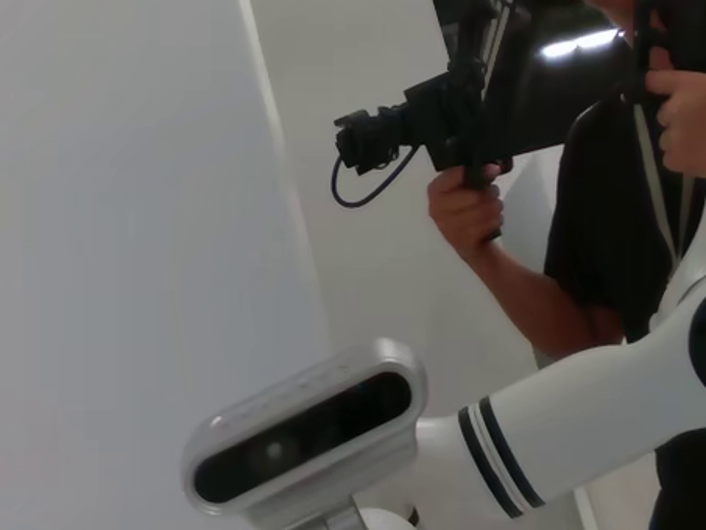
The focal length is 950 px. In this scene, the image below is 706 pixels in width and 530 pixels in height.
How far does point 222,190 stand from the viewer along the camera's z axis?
74.4 cm

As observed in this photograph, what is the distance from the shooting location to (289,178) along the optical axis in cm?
74.3

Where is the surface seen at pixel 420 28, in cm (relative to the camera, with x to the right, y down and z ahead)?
(10.4, -36.8, 148.2)

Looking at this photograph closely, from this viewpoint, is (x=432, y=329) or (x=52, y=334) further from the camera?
(x=432, y=329)

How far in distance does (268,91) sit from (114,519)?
0.352 m

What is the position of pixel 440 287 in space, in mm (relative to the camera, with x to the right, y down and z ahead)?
(128, 33, 1385)

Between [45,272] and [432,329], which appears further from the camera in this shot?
[432,329]

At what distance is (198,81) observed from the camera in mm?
753

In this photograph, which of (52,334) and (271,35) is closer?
(52,334)

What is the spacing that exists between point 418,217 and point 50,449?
77.6 centimetres

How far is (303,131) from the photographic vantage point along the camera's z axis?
1.453 metres

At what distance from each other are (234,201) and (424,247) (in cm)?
68.4

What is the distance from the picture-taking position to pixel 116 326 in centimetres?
74.0

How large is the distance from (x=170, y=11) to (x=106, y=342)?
0.267 m

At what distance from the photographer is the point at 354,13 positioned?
148.9cm

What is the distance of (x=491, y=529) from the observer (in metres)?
1.312

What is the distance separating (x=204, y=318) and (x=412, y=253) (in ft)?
2.282

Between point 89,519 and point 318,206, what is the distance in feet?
2.526

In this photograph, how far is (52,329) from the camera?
74.4 cm

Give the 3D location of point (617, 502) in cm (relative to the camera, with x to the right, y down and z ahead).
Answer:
(36.4, 32.7, 131.3)

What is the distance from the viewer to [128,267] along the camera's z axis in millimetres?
744
